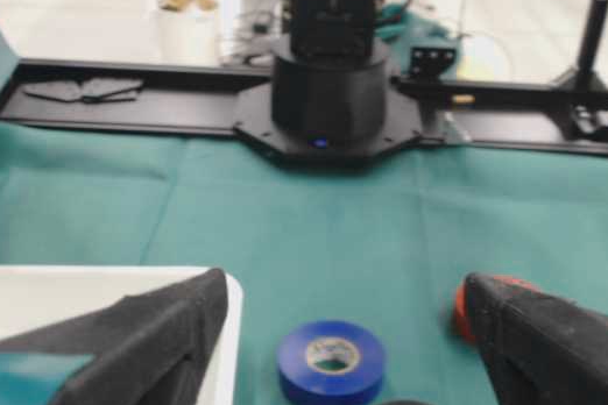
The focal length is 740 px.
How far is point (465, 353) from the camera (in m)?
0.546
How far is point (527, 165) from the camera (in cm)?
78.8
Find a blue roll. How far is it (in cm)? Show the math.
Position in the image: (330, 360)
Opposite edges: (278, 367), (383, 367)
Apparent size = 383 - 278 = 105 px
True size ≈ 7.1 cm
Depth = focal length · true size / apparent size = 740 · 7.1 / 105 = 50.0 cm
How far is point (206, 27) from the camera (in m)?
2.277
